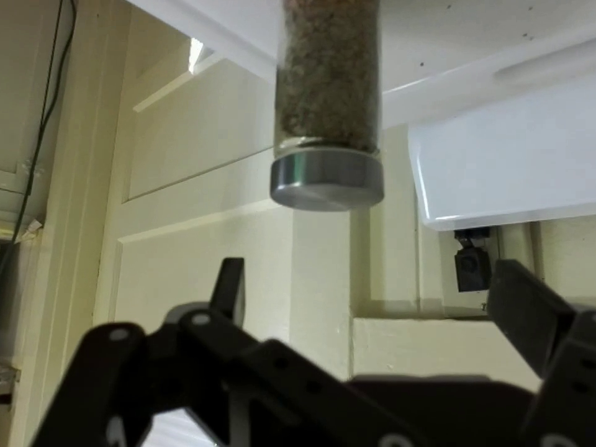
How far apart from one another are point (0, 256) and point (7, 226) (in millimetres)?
157

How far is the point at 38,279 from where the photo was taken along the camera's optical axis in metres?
1.192

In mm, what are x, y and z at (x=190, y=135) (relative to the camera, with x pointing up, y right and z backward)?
(199, -241, -1015)

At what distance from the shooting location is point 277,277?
28.84 inches

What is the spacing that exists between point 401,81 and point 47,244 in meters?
1.177

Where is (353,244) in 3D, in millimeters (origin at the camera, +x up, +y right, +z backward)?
(-22, 57, -473)

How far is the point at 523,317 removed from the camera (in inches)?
5.56

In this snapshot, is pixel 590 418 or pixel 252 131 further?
pixel 252 131

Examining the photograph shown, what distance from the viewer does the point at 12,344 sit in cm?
123.7

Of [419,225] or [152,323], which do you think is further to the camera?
[152,323]

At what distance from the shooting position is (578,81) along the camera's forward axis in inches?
11.65

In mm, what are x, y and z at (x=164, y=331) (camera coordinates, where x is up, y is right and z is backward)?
(-28, -35, -117)

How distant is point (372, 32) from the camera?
184 mm

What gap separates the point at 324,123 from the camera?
0.534 feet

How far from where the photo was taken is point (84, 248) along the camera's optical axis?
1205mm

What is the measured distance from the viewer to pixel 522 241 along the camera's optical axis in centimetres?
37.6

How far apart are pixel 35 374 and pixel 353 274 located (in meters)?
0.988

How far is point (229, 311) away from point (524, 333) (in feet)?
0.293

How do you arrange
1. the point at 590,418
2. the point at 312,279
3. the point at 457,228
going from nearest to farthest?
the point at 590,418
the point at 457,228
the point at 312,279

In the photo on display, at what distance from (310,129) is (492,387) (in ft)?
0.334

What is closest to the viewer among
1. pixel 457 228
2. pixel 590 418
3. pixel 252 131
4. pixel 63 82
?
pixel 590 418

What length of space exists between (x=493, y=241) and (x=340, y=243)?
15.0 cm

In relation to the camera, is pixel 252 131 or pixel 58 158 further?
pixel 58 158
